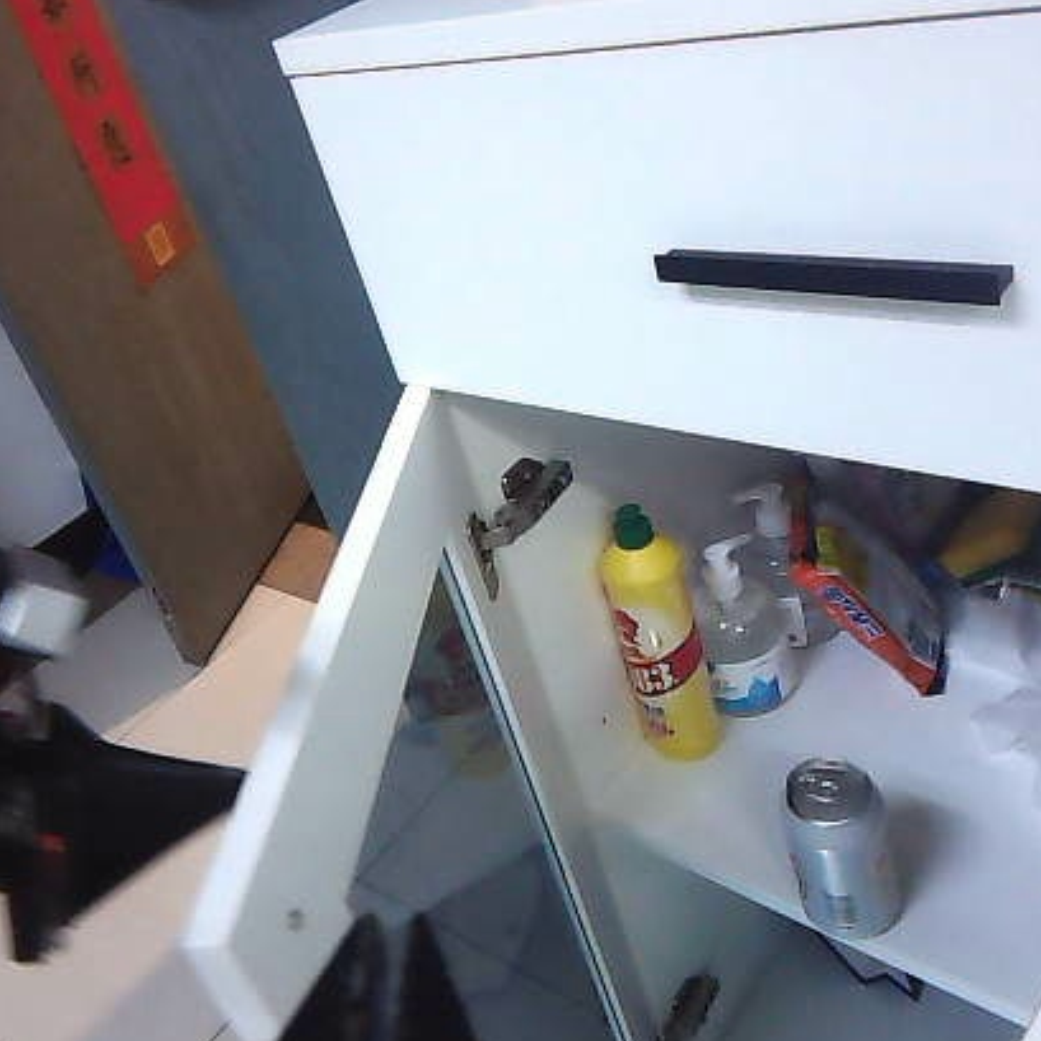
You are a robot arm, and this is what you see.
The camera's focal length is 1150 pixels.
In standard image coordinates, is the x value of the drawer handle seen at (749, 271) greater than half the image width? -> yes
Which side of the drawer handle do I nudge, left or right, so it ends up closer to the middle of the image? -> right
